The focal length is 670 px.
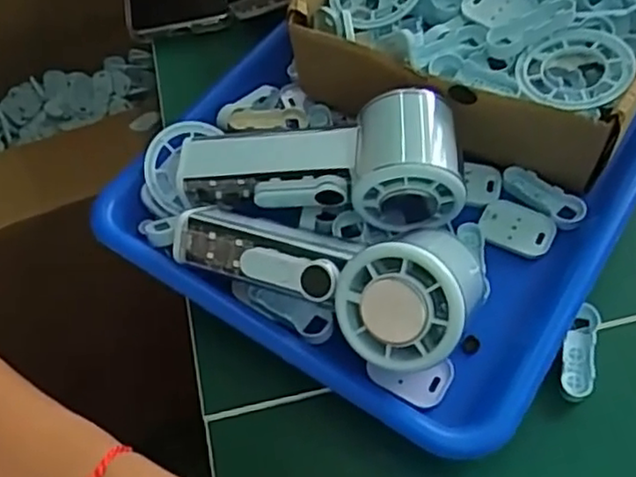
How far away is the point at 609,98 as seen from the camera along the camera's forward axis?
0.332 m

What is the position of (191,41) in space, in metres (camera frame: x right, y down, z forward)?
(-0.095, -0.148, 0.501)

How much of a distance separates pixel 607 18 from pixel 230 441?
29.3 cm

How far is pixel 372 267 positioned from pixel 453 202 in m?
0.073

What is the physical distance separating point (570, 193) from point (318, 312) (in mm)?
157

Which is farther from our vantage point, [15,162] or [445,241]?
[15,162]

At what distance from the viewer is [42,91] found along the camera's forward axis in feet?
2.956

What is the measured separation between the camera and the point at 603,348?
13.21 inches

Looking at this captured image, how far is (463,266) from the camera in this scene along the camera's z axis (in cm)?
33.8

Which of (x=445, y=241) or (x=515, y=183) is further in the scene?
(x=515, y=183)

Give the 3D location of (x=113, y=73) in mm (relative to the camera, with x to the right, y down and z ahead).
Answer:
(-283, -229, 920)

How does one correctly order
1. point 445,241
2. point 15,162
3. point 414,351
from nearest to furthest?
point 414,351
point 445,241
point 15,162

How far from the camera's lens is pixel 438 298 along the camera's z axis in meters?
0.285

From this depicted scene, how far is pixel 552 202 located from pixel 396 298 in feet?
0.454

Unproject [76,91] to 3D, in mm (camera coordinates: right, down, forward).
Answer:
(-335, -205, 922)

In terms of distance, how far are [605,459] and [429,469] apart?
0.082 meters

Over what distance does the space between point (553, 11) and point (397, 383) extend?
0.690 ft

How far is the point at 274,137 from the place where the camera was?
0.374 m

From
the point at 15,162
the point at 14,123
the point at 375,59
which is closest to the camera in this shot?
the point at 375,59

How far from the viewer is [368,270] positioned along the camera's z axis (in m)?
0.297

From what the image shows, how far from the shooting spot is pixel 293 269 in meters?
0.321

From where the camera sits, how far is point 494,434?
28.8 centimetres

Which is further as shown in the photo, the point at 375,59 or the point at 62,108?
the point at 62,108
